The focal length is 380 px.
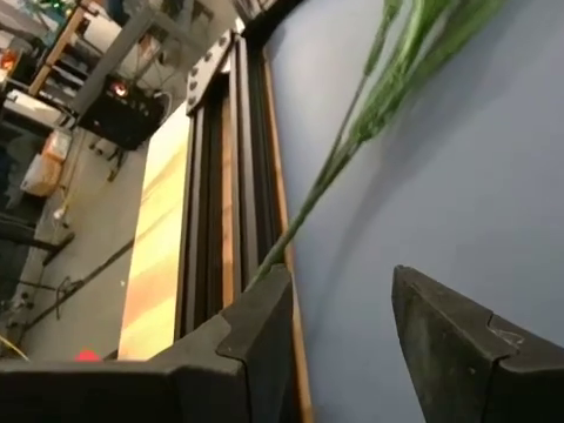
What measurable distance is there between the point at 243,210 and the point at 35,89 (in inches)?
132.57

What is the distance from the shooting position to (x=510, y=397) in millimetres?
51

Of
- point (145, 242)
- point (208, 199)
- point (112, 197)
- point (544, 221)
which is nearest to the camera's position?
point (544, 221)

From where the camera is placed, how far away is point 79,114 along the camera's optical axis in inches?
115.32

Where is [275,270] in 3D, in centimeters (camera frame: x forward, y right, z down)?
(10.4, -0.2, 1.6)

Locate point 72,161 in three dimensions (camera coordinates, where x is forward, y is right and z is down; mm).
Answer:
(4911, -2602, -622)

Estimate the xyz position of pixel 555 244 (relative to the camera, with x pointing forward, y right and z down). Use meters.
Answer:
(0.114, 0.087, 0.011)

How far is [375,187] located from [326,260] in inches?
1.67

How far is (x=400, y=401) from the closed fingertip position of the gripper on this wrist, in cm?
6.0

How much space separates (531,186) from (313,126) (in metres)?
0.130

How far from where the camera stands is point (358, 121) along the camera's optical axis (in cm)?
17.6

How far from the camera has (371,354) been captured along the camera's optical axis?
14.9 centimetres

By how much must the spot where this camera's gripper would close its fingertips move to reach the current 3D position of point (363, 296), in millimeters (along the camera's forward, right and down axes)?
(53, 17, 17)

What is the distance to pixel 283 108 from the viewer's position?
10.21 inches

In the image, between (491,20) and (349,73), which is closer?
(491,20)

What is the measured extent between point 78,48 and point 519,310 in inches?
136.58

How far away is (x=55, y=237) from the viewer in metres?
3.870

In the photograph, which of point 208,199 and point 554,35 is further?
point 208,199

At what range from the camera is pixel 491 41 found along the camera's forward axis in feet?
0.521

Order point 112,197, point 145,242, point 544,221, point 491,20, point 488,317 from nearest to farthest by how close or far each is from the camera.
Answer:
point 488,317, point 544,221, point 491,20, point 145,242, point 112,197

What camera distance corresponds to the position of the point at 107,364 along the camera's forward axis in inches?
1.46

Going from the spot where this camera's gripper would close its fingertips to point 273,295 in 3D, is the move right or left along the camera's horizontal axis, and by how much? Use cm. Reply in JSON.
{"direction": "left", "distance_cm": 2.0}

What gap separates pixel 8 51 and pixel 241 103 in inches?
143.90

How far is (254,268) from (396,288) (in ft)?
0.334

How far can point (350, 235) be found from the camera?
17.9 cm

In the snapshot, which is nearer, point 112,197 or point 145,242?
point 145,242

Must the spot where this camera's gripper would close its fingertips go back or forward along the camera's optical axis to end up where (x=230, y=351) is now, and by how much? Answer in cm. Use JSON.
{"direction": "back", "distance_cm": 4.8}
